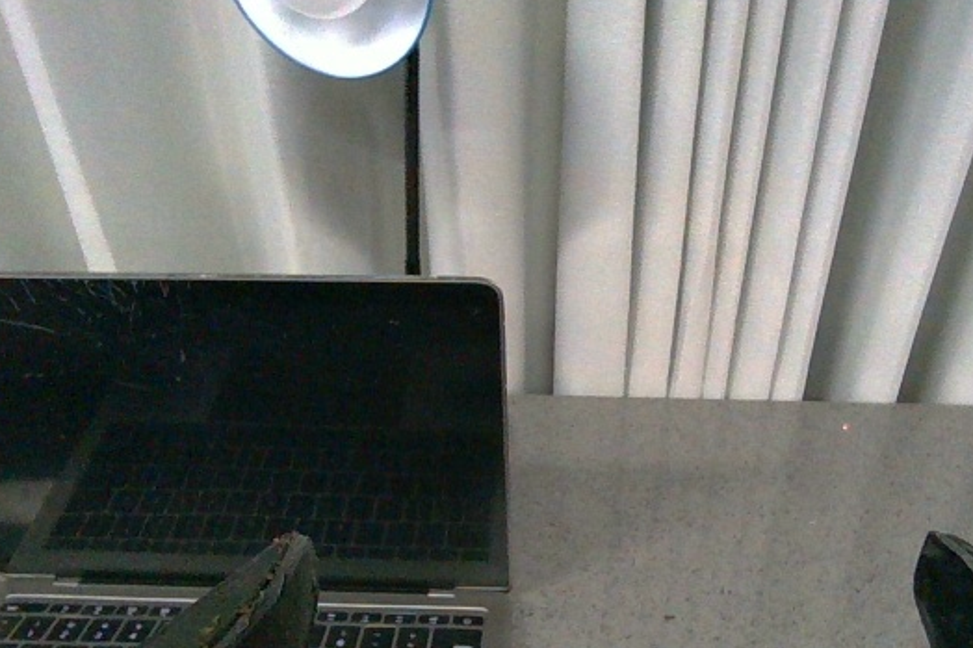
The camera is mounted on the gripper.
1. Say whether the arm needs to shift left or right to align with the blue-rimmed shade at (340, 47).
Confirmed: left.
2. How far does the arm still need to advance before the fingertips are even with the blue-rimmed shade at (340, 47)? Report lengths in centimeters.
36.2 cm forward.
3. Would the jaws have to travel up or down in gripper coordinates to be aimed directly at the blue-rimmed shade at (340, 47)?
It's up.
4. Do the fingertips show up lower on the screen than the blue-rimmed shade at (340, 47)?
Yes.
